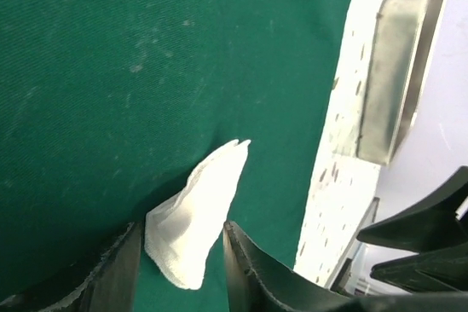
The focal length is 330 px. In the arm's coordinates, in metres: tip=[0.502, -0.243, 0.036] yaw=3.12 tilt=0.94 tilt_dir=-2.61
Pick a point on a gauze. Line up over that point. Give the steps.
Gauze: at (199, 210)
Where the gripper would land: (174, 220)
Offset right in the picture ≈ 0.017 m
Offset up in the picture ≈ -0.002 m
Picture right, in the arm's axes = (cos(yaw), sin(yaw)) = (cos(3.12), sin(3.12)) = (-1.000, 0.022)
Picture up, in the arm's axes = (-sin(yaw), cos(yaw)) = (-0.022, -1.000)
Move = offset right * picture right + offset up * picture up = 0.017 * (-1.000, 0.022) + (-0.002) * (-0.022, -1.000) = (-0.017, 0.002) m
New position = tip + move = (0.502, -0.243) + (-0.017, 0.002) = (0.485, -0.241) m
Length of the move = sqrt((-0.017)^2 + 0.002^2) = 0.017 m
Lined up to begin with (within 0.02 m)? 0.017 < 0.02, so yes
